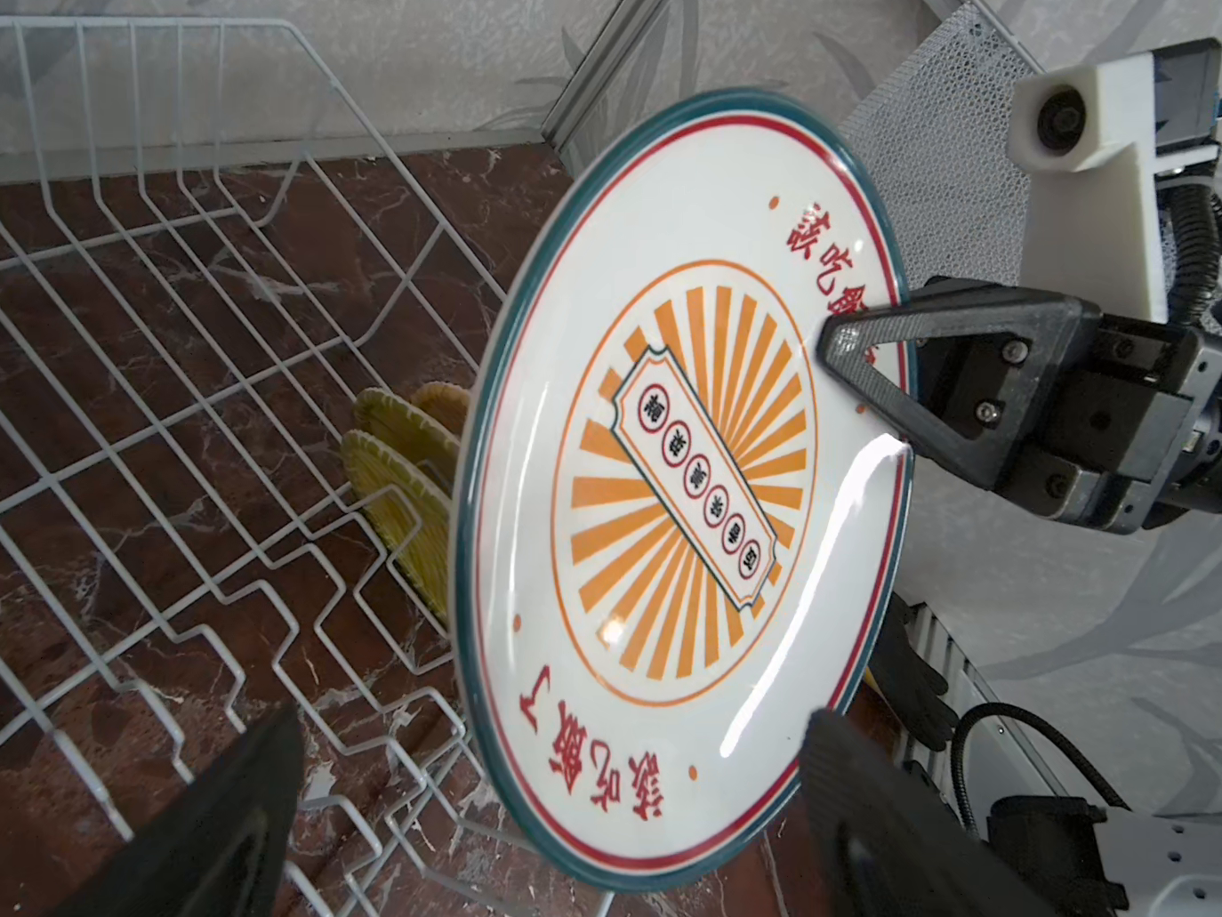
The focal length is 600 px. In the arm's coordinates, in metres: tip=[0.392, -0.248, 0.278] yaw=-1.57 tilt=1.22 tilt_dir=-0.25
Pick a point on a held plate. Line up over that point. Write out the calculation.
Held plate: at (679, 471)
Going straight down, the gripper lands at: (469, 771)
Gap right in the image: about 0.052 m
Gap up in the image: about 0.072 m
Image right, in the arm's axes = (cos(yaw), sin(yaw)) = (cos(-1.57), sin(-1.57)) = (0.001, -1.000)
Image up, in the arm's axes = (-sin(yaw), cos(yaw)) = (1.000, 0.001)
Move = gap right * image right + gap up * image up = 0.052 * (0.001, -1.000) + 0.072 * (1.000, 0.001) = (0.072, -0.052) m
New position = tip + move = (0.392, -0.248) + (0.072, -0.052) = (0.464, -0.300) m
Distance to move = sqrt(0.072^2 + (-0.052)^2) = 0.089 m
Lined up before moving (within 0.02 m)? 0.089 >= 0.02, so no
